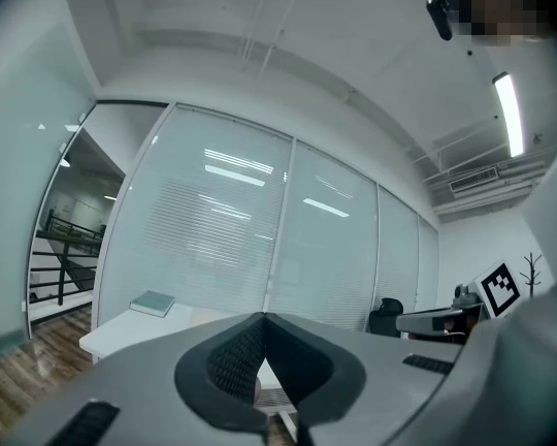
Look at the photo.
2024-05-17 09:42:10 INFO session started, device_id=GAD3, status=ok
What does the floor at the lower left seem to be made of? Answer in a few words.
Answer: Wood or wood-look planks
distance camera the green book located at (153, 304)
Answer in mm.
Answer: It's about 539 mm away.
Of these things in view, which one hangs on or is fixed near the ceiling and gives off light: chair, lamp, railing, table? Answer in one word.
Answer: Lamp
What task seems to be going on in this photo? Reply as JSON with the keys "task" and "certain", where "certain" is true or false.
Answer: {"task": "a gripper is being held or moved around in an office, with nothing clearly grasped", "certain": false}
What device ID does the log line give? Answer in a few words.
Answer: GAD3
